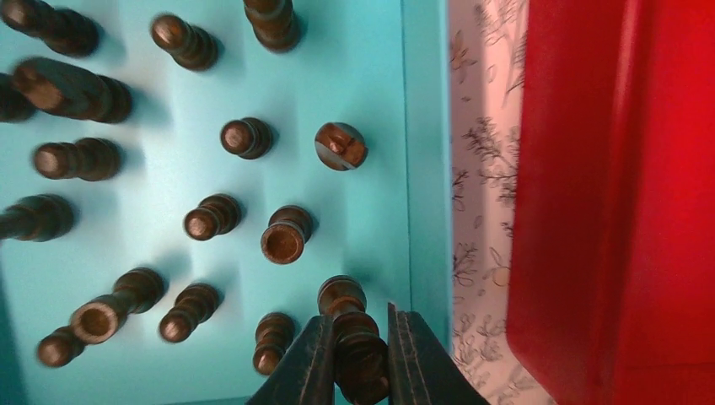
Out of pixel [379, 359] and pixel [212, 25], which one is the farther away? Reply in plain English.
Looks like pixel [212, 25].
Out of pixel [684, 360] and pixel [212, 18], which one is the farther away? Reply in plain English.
Looks like pixel [684, 360].
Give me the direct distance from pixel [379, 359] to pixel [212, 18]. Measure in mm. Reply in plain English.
Just about 128 millimeters.
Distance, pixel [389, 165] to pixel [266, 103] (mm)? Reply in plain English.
It's about 53 millimeters.
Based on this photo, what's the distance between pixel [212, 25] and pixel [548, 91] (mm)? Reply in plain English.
123 millimeters or so.
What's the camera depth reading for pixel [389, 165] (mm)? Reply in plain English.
Roughly 143 millimeters.
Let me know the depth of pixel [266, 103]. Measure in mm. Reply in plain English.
The camera is 136 millimeters from pixel [266, 103].
